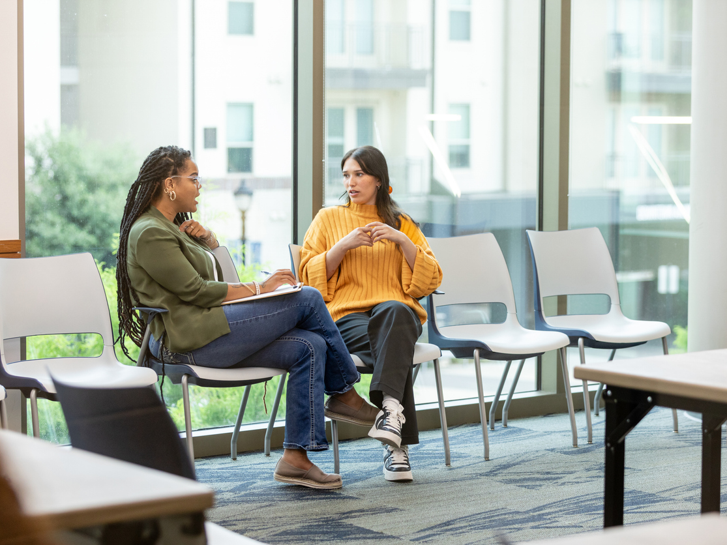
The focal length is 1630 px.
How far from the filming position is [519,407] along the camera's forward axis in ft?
27.7

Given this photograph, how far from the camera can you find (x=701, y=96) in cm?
782

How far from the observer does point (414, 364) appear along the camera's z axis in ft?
20.7

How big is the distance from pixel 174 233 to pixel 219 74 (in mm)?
1355

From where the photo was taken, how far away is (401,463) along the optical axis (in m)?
6.04

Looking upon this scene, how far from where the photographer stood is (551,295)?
797 centimetres

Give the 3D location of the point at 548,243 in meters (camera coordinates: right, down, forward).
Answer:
(0.92, -0.14, 8.08)

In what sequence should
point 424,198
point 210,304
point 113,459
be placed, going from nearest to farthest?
1. point 113,459
2. point 210,304
3. point 424,198

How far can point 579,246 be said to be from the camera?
8.24 m

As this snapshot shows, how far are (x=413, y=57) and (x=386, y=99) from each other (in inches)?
10.7

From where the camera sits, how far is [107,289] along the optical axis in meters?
6.53

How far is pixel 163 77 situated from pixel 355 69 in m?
1.18

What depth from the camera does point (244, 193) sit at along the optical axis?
710cm

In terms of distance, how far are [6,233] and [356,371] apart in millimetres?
1352

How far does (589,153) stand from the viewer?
29.8ft

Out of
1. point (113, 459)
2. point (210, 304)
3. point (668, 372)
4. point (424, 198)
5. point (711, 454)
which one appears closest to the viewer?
point (113, 459)

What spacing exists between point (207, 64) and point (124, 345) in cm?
137

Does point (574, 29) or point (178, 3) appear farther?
point (574, 29)

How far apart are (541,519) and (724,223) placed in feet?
9.59

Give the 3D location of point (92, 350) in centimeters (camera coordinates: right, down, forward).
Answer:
(-105, 30, 634)

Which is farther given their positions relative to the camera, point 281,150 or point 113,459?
point 281,150

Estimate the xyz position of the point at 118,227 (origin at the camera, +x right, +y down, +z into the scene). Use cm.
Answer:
(-98, -18, 652)

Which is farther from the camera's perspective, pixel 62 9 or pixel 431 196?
pixel 431 196
